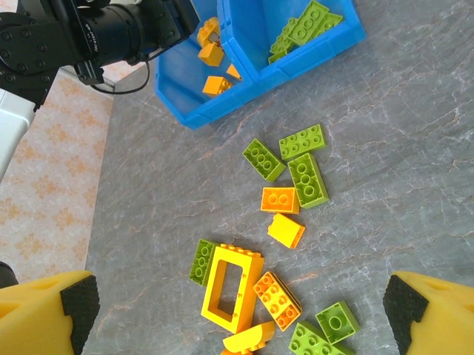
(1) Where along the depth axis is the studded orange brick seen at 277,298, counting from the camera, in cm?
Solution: About 35.1 cm from the camera.
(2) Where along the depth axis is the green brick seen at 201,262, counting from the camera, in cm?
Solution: About 43.9 cm from the camera.
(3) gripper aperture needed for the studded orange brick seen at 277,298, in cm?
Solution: About 3.6 cm across.
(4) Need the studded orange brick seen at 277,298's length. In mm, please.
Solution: That's around 61 mm.
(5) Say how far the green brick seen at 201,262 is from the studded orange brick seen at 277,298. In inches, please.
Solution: It's about 5.4 in.
